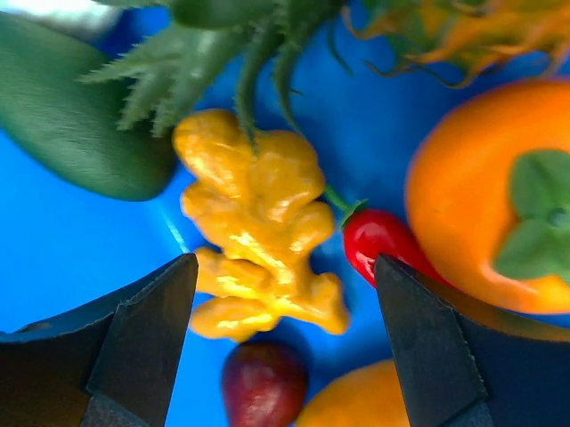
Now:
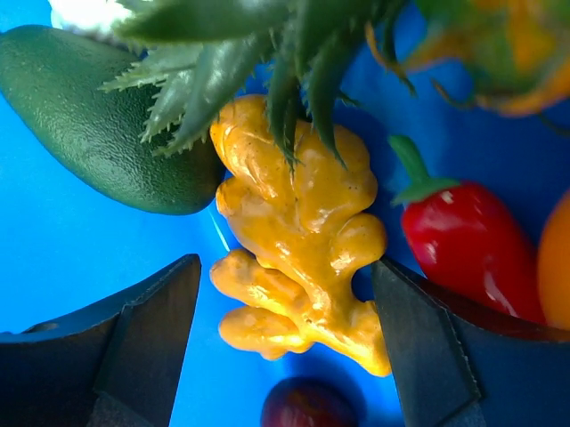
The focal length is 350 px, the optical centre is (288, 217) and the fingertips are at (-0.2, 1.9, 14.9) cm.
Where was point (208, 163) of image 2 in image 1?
[166, 153]
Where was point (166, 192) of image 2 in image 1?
[126, 177]
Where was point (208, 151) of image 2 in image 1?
[168, 145]
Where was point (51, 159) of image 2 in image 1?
[8, 143]
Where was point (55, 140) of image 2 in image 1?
[14, 121]
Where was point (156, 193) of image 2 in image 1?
[116, 177]
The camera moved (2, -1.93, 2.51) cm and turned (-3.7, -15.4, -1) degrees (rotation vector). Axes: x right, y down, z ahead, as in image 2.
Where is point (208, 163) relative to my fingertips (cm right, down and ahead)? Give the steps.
In image 1: (166, 153)
Lens distortion: small
With the camera's turn undone = (166, 153) rotated by (3.7, 15.4, 1) degrees = (265, 132)
Shift in x = 265 - 208 = 57 px
Pixels from centre = 265 - 288 = -23 px
Depth = (focal length * move right - pixels from centre * move ahead) / shift = (350 * 2 - (-23) * 2.51) / 57 = (700 - (-57.73)) / 57 = 757.73 / 57 = 13.3 cm
Right of the camera = (x - centre x) * depth / focal length = (208 - 288) * 13.3 / 350 = -3.0 cm
Down from the camera = (y - centre y) * depth / focal length = (163 - 217) * 13.3 / 350 = -2.1 cm
Offset = (right, down, depth) - fingertips = (-3.0, -2.1, 13.3) - (-0.2, 1.9, 14.9) = (-2.8, -4.0, -1.6) cm
If I closed now, would that point be between the fingertips? no
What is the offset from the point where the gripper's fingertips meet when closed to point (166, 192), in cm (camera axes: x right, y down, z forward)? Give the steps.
In image 1: (126, 177)
Lens distortion: small
With the camera's turn undone = (126, 177) rotated by (3.7, 15.4, 1) degrees = (230, 156)
Shift in x = 230 - 166 = 64 px
Pixels from centre = 230 - 288 = -58 px
Depth = (focal length * move right - pixels from centre * move ahead) / shift = (350 * 2 - (-58) * 2.51) / 64 = (700 - (-145.58)) / 64 = 845.58 / 64 = 13.2 cm
Right of the camera = (x - centre x) * depth / focal length = (166 - 288) * 13.2 / 350 = -4.6 cm
Down from the camera = (y - centre y) * depth / focal length = (192 - 217) * 13.2 / 350 = -0.9 cm
Offset = (right, down, depth) - fingertips = (-4.6, -0.9, 13.2) - (-0.2, 1.9, 14.9) = (-4.4, -2.8, -1.7) cm
If I closed now, would that point be between the fingertips? no
